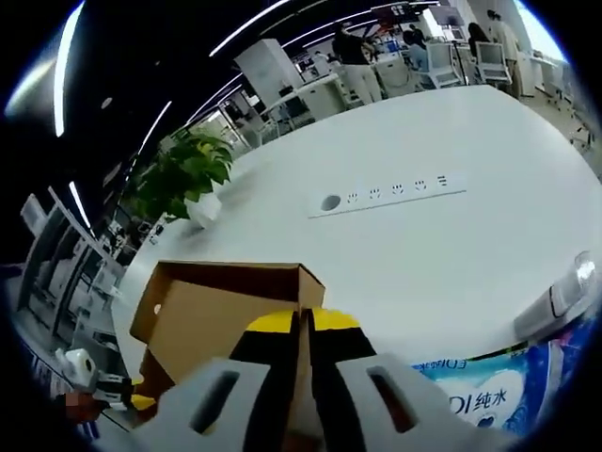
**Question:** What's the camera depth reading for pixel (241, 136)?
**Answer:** 4.652 m

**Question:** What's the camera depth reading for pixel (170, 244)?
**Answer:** 0.742 m

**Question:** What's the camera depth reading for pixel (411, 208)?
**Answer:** 0.269 m

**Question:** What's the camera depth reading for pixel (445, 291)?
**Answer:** 0.170 m

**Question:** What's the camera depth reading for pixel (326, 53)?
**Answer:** 3.936 m

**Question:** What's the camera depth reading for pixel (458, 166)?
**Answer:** 0.263 m

